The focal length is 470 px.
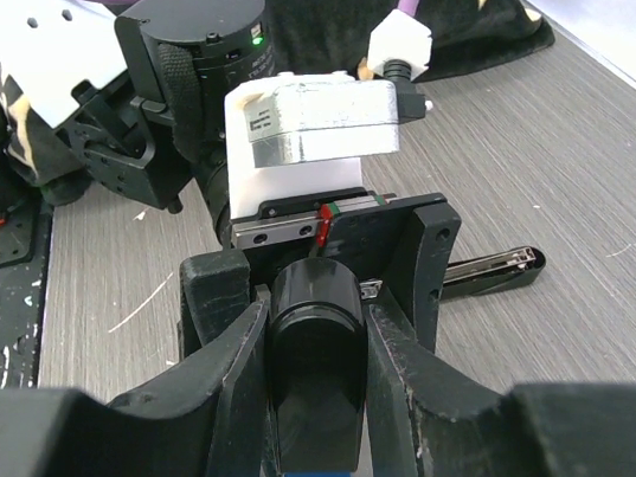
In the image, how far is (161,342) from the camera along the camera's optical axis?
41.0 centimetres

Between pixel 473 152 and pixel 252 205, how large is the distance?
39.8 centimetres

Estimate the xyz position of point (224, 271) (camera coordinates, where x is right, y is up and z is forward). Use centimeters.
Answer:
(-3.2, -1.1, 15.9)

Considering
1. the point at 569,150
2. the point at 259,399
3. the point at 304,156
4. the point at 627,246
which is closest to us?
the point at 259,399

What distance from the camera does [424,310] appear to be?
0.22m

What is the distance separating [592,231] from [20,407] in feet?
1.61

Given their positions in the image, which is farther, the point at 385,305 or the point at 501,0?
the point at 501,0

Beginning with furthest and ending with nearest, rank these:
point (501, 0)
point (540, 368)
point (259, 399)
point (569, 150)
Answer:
point (501, 0)
point (569, 150)
point (540, 368)
point (259, 399)

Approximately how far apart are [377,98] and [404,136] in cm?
42.0

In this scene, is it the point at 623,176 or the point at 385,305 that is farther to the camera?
the point at 623,176

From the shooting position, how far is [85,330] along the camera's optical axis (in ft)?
1.40

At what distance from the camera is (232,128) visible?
17.2 centimetres

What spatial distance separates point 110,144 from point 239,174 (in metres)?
0.12

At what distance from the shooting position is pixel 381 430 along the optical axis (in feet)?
0.33

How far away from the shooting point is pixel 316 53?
537 mm

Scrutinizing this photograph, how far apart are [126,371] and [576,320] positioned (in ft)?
1.25

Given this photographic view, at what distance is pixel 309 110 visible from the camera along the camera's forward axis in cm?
14.1

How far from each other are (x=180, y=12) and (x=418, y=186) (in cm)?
34.2

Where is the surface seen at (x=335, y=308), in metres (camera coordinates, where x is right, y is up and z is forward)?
(0.005, -0.018, 0.120)

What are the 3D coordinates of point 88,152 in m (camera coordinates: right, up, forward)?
(-0.132, 0.050, 0.269)

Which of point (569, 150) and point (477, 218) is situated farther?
point (569, 150)

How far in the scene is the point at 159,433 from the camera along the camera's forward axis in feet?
0.16

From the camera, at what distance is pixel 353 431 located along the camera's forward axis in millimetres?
133
